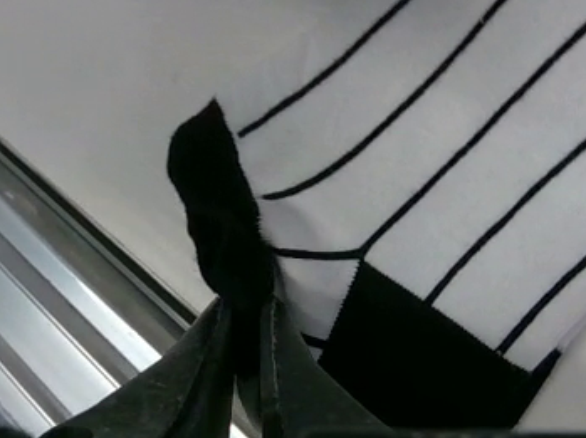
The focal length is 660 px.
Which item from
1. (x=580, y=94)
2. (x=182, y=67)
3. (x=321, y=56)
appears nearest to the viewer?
(x=580, y=94)

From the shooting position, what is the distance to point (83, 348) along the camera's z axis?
0.641ft

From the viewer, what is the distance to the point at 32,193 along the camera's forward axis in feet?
0.684

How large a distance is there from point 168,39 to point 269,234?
6.2cm

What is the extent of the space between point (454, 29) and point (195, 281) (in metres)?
0.090

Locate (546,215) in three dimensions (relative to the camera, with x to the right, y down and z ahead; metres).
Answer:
(0.050, -0.001, 0.132)

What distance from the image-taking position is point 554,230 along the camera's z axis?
13.1 cm

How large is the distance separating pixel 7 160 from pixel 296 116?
11.1 centimetres

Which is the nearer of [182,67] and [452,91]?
[452,91]

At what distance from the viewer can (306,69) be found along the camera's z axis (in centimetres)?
15.6

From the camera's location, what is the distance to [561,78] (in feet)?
0.426

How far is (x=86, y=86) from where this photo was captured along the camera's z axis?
19.3cm

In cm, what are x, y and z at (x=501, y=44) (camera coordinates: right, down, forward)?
(4.2, -3.5, 13.5)

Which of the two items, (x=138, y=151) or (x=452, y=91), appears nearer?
(x=452, y=91)

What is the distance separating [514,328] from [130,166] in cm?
11.1

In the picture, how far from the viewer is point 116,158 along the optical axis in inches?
7.42

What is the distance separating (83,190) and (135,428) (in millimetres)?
131

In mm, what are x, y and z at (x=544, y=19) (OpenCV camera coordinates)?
(49, -39, 131)

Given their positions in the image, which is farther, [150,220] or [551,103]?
[150,220]

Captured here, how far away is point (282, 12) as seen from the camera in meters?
0.160

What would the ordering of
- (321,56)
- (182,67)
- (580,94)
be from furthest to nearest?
(182,67)
(321,56)
(580,94)

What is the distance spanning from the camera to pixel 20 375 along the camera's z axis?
0.209 metres

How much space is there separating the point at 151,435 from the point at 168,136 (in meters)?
0.116
